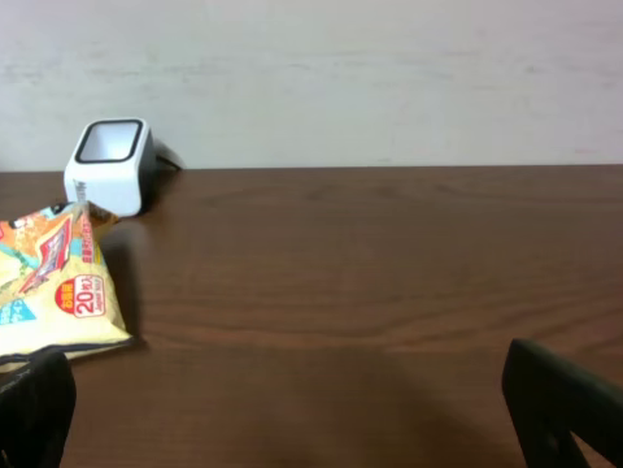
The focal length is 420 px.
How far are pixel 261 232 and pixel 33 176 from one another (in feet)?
1.295

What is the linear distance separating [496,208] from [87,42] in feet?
1.795

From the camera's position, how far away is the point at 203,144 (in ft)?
1.948

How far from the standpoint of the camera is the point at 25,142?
1.932ft

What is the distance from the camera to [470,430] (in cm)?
26.3

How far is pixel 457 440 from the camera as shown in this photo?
258 mm

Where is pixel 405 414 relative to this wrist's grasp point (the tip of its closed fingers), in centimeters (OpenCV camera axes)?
(6.6, 8.0, 17.7)

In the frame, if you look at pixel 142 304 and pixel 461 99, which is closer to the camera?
pixel 142 304

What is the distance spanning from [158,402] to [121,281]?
0.501ft

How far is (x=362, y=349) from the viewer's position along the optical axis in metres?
0.318

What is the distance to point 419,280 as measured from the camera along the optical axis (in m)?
0.390

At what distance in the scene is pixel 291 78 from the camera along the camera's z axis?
546 mm

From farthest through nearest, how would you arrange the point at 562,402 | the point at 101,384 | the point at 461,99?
1. the point at 461,99
2. the point at 101,384
3. the point at 562,402

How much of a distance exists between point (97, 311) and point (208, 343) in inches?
3.37

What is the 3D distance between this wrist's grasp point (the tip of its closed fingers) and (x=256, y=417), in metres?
0.195

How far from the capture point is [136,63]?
1.748ft

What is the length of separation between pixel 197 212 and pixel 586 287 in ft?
1.314

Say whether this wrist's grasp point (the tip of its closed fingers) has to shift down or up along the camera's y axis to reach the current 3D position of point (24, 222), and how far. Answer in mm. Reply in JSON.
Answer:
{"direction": "up", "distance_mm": 45}

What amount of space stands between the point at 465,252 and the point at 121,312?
0.327 m

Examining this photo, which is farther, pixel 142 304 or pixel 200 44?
pixel 200 44

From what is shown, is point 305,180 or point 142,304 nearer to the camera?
point 142,304

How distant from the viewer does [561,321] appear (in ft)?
1.129

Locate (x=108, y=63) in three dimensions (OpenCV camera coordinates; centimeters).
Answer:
(-26.7, -22.5, 53.2)

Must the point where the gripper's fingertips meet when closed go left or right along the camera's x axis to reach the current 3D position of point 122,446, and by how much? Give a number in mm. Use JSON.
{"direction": "left", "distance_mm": 109}

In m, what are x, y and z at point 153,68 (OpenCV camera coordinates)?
(-0.207, -0.217, 0.536)

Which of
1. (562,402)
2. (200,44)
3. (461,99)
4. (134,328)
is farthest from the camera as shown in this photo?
(461,99)

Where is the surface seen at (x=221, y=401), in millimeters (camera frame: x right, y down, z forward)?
(-61, 112, 278)
